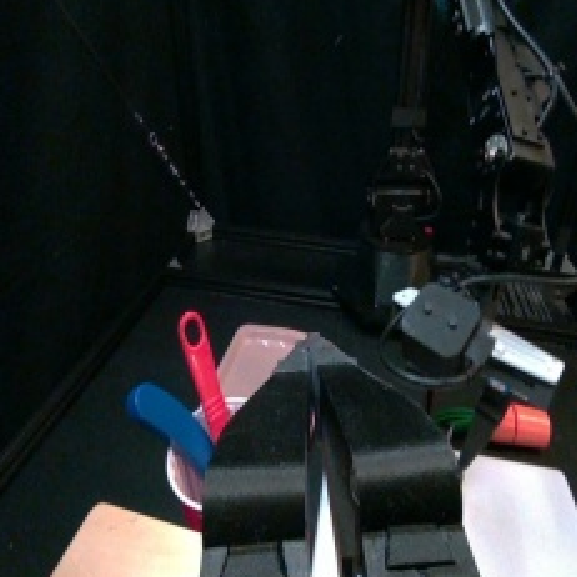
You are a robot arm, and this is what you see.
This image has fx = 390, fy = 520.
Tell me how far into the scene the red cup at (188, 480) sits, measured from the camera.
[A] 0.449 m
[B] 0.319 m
[B] 0.319 m
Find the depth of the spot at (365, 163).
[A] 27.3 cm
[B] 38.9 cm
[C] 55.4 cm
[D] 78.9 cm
[D] 78.9 cm
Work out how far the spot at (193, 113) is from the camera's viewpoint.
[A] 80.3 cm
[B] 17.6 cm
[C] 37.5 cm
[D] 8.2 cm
[A] 80.3 cm
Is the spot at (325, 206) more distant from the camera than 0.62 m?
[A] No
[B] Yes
[B] Yes
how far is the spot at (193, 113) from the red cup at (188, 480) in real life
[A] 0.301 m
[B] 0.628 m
[B] 0.628 m
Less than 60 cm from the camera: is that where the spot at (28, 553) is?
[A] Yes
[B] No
[A] Yes
